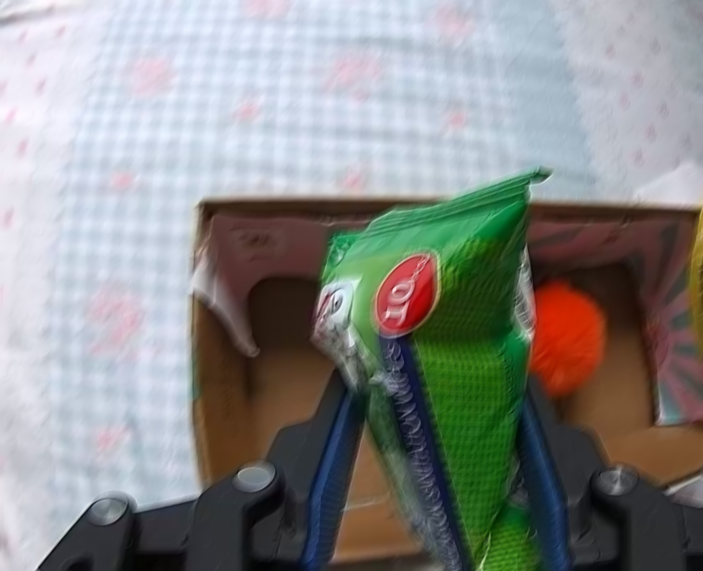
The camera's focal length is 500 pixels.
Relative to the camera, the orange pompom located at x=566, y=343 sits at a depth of 28 cm.
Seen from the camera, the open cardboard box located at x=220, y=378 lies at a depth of 25 cm.
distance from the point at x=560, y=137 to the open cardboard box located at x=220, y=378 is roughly 33 cm
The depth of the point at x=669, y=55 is 43 cm.
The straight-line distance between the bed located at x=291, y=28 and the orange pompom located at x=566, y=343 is 33 cm.
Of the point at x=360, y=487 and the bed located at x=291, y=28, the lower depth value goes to the point at x=360, y=487.
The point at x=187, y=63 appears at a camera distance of 37 cm.
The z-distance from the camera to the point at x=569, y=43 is 41 cm.
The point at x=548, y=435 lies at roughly 9 cm from the camera.
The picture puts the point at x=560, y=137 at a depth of 39 cm.
